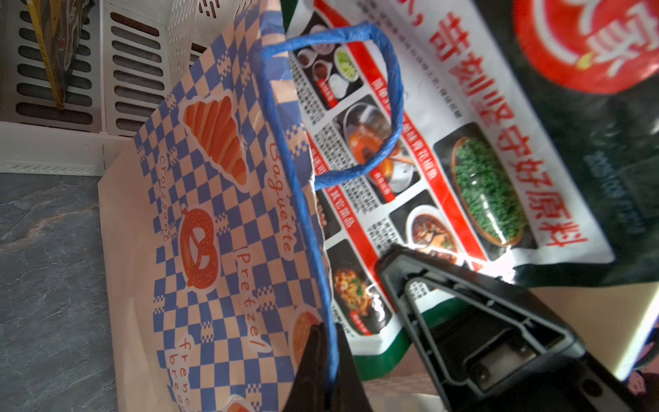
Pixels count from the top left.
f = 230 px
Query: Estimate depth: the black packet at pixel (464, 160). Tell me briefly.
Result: That's 4.0 inches.
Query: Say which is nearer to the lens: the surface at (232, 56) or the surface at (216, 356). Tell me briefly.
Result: Should be the surface at (232, 56).
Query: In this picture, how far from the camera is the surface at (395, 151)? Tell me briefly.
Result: I'd say 4.2 inches.
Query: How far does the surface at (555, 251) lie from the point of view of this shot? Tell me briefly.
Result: It's about 3.9 inches away.
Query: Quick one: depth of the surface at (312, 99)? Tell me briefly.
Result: It's about 4.6 inches away.
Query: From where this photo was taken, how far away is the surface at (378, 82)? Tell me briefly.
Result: 4.2 inches or so.
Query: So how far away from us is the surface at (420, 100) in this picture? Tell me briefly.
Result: It's 4.1 inches away.
